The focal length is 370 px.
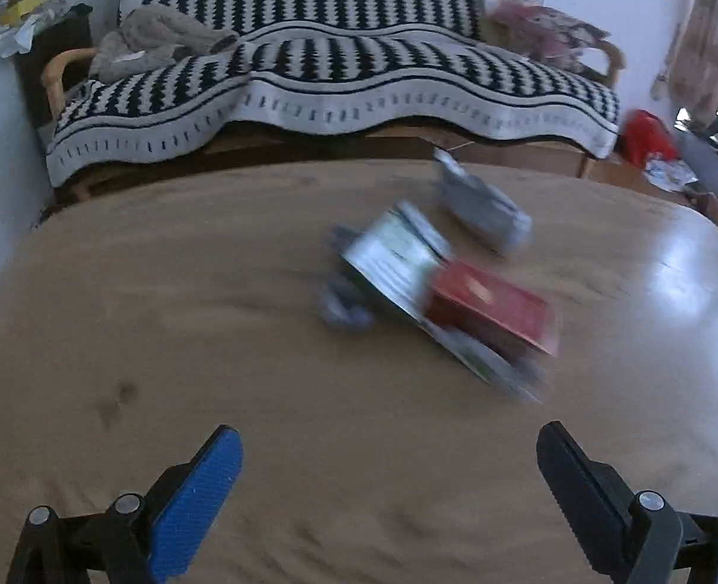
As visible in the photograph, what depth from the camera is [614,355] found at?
241 mm

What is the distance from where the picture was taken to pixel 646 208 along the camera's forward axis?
1.340ft

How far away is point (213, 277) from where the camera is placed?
0.286 m

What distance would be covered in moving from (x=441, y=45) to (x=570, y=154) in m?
0.570

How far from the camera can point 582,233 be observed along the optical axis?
346 mm

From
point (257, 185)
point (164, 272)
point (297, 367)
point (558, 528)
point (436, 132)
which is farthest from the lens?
point (436, 132)

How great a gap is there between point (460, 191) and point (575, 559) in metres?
0.306

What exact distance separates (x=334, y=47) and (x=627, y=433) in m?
0.954

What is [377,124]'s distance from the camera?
0.806 metres

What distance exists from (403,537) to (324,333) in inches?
5.64

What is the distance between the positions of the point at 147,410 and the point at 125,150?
2.617ft

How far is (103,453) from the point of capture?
0.182 meters

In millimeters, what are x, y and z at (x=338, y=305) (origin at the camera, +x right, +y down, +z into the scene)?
(-13, 9, 240)

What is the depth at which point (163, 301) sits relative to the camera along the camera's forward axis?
268 millimetres

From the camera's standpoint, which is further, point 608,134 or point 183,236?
point 608,134

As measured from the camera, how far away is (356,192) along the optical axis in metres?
0.370

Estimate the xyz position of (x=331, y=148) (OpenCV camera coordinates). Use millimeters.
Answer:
(-70, -344, 830)

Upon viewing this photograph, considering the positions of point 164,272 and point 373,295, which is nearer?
point 373,295

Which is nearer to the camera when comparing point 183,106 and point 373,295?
point 373,295

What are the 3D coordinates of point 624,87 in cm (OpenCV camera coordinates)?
(149.6, -124.9, 145.6)

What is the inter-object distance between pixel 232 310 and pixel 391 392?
13.3 cm

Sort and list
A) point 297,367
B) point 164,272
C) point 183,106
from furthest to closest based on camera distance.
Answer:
1. point 183,106
2. point 164,272
3. point 297,367

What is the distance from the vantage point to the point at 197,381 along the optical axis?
223mm
